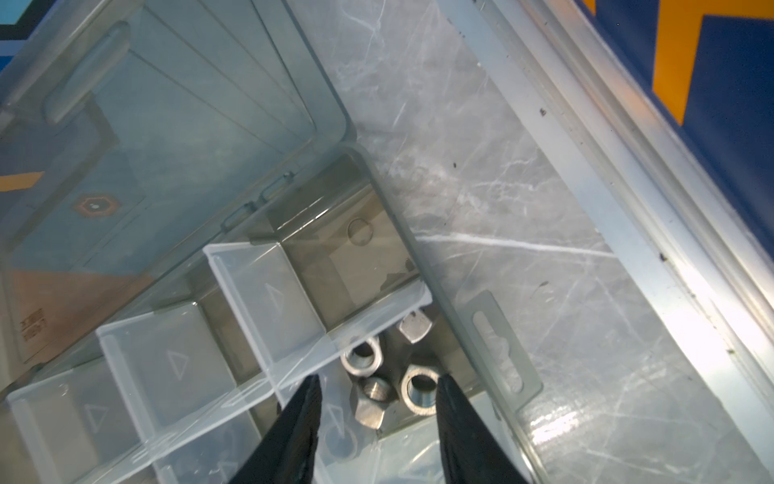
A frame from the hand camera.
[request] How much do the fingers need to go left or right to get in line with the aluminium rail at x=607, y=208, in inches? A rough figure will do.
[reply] Right: 5 inches.
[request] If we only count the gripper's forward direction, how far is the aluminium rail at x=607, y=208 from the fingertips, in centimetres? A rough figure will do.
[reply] Roughly 8 centimetres.
